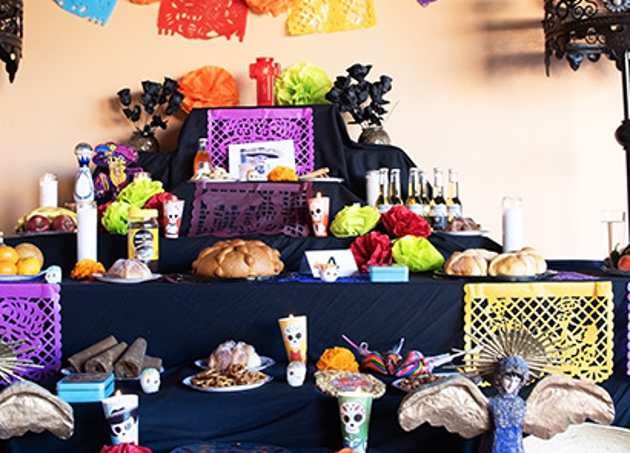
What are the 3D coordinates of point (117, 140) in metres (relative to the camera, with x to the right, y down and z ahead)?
(-0.94, -0.41, 3.70)

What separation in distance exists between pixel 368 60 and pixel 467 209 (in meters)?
0.85

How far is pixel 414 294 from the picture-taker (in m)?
2.48

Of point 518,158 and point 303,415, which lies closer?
point 303,415

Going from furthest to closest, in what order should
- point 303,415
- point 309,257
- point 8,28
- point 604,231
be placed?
point 604,231 → point 8,28 → point 309,257 → point 303,415

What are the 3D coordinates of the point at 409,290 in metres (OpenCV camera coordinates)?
(0.29, 0.20, 2.48)

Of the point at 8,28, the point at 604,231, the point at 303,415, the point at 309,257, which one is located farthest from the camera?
the point at 604,231

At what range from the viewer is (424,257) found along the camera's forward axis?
2.70 meters

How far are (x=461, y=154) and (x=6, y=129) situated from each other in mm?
2163

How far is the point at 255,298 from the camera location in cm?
249

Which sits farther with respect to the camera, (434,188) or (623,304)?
(434,188)

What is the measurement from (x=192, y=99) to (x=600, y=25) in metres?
1.77

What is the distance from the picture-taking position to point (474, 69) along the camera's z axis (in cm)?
374

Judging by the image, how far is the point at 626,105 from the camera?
3296mm

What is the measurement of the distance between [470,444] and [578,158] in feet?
6.43

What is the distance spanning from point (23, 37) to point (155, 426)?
2282mm

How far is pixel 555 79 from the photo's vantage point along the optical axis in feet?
12.3

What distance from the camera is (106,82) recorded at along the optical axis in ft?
12.1

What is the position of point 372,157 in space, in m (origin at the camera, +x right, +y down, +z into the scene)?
(0.24, -0.29, 3.33)

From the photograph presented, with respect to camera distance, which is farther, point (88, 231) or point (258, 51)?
point (258, 51)

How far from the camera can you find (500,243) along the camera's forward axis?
329 cm

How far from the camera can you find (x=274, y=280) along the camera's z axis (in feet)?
8.31

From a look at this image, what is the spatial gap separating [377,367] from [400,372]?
0.27 ft
